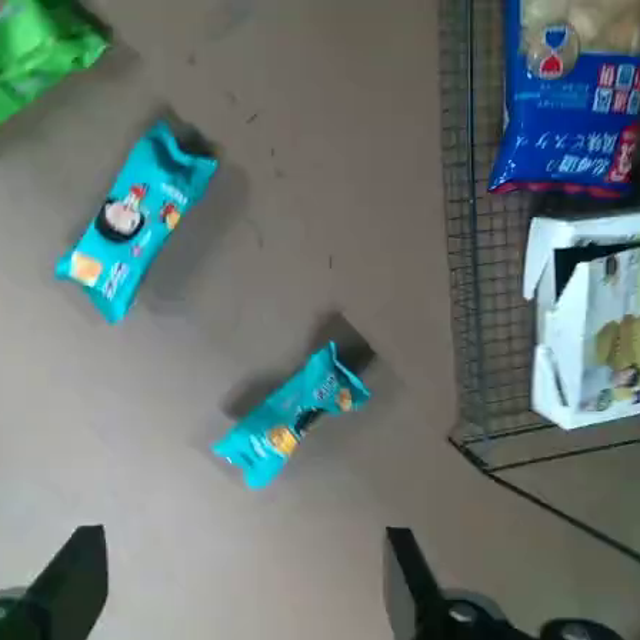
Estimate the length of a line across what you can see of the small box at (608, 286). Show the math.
True span ≈ 15.6 cm
Edge pixels: (605, 215), (616, 419)
Span in pixels = √((616 - 605)² + (419 - 215)²) = 204 px
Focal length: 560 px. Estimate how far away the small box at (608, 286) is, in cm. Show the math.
Distance from the camera = focal length × true span / span in pixels = 560 × 15.6 / 204 = 42.8 cm
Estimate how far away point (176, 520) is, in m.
0.46
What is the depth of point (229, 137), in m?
0.39
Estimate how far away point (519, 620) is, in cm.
52.5
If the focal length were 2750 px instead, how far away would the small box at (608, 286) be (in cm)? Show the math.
Distance from the camera = focal length × true span / span in pixels = 2750 × 15.6 / 204 = 210.3 cm
